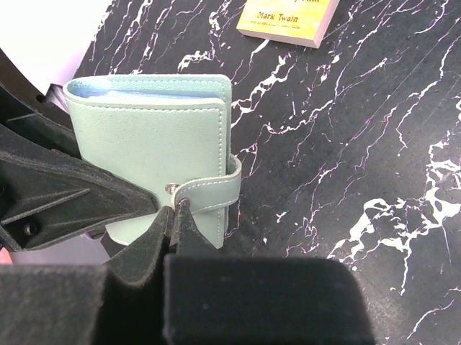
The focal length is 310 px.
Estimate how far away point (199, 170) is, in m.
0.147
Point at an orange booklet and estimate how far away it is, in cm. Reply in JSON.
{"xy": [284, 21], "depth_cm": 35.6}
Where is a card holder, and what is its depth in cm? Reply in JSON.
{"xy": [150, 120], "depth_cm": 13.2}
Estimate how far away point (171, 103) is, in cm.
12.7
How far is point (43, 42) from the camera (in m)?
0.615
